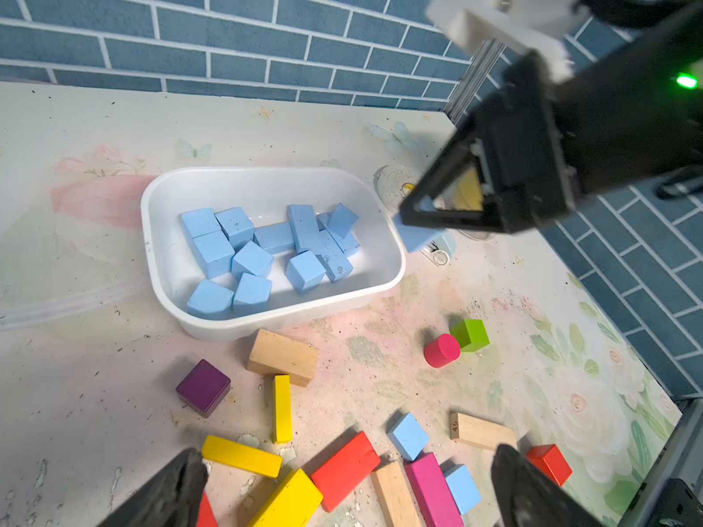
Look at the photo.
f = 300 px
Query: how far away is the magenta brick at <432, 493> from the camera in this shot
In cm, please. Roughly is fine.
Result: 26 cm
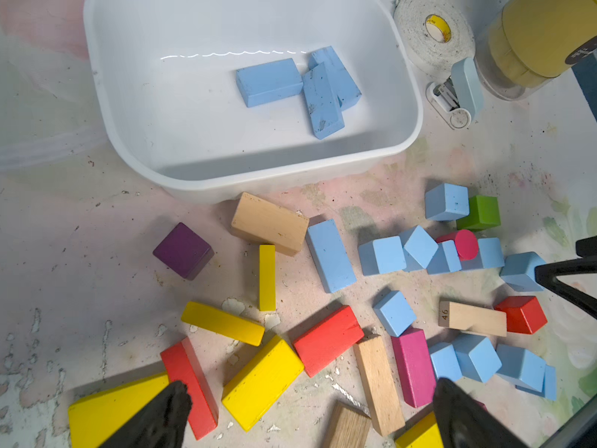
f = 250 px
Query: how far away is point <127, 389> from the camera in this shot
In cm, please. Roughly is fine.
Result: 17 cm
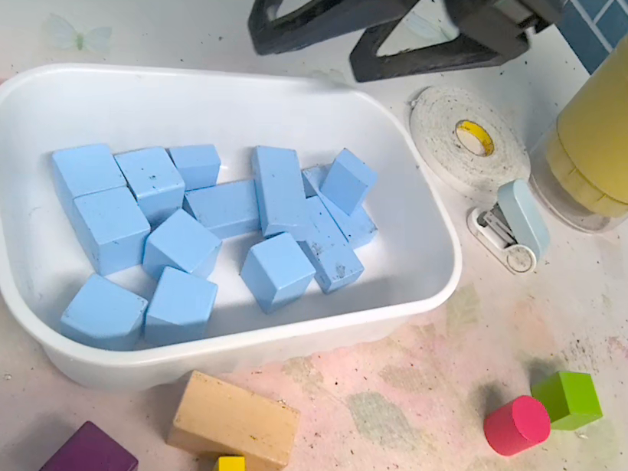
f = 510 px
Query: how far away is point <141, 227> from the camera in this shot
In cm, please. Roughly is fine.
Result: 29 cm
